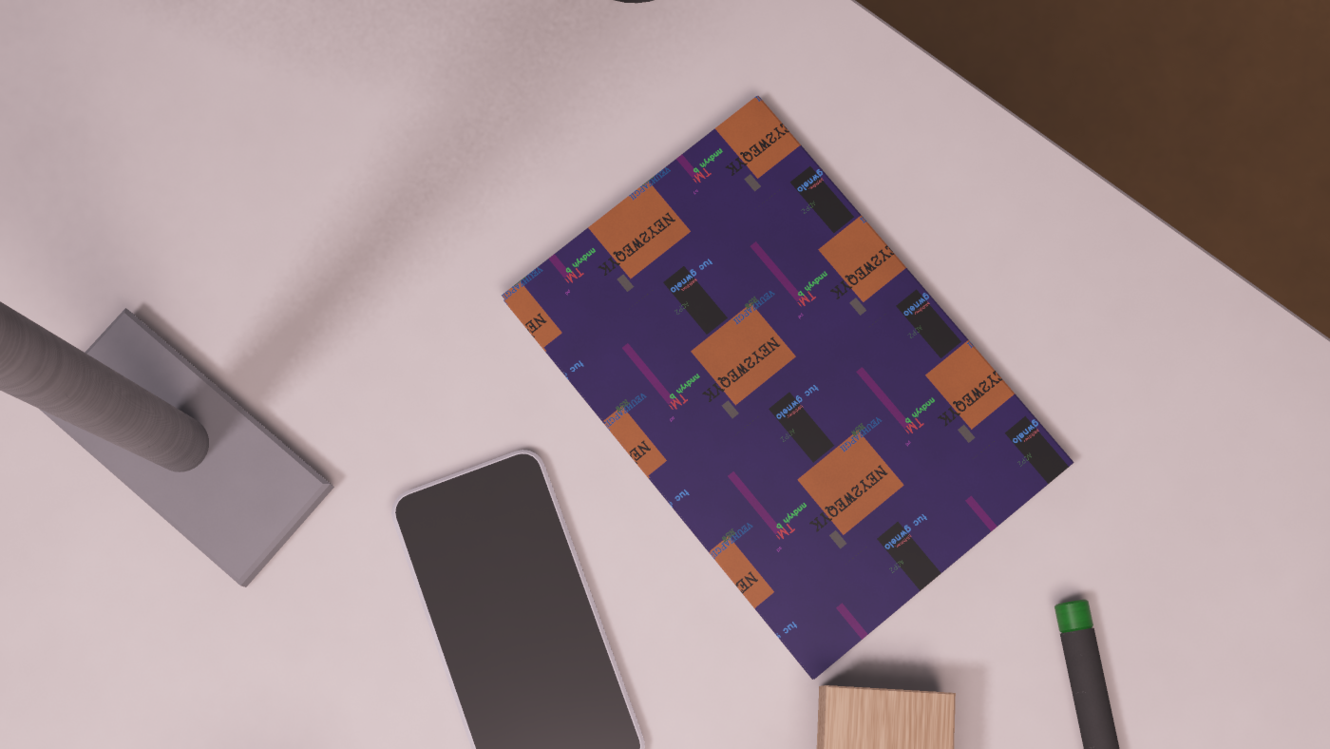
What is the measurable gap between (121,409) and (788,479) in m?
0.294

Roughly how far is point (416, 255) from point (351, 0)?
0.431 ft

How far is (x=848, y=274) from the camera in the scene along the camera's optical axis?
32.18 inches

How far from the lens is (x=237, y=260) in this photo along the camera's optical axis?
2.723 ft

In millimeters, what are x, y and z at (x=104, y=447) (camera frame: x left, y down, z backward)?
(253, 33, -799)

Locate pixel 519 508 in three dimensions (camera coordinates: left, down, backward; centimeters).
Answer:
(6.6, 6.0, -80.0)

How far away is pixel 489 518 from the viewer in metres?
0.800

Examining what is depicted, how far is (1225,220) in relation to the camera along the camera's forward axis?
5.840ft

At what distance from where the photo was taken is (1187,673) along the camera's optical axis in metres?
0.795

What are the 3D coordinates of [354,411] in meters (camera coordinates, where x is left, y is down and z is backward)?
(0.143, 0.017, -0.817)

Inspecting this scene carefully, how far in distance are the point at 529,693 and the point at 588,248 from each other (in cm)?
20.4

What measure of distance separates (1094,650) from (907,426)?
0.423 ft

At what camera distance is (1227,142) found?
70.67 inches

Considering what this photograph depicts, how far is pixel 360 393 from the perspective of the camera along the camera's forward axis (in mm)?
819

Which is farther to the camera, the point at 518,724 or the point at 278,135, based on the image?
the point at 278,135

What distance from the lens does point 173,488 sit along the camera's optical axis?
795mm

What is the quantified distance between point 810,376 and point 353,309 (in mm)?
215

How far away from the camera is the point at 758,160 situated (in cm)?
82.7

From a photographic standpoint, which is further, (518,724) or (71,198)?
(71,198)

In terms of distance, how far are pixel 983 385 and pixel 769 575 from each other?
13.2 cm
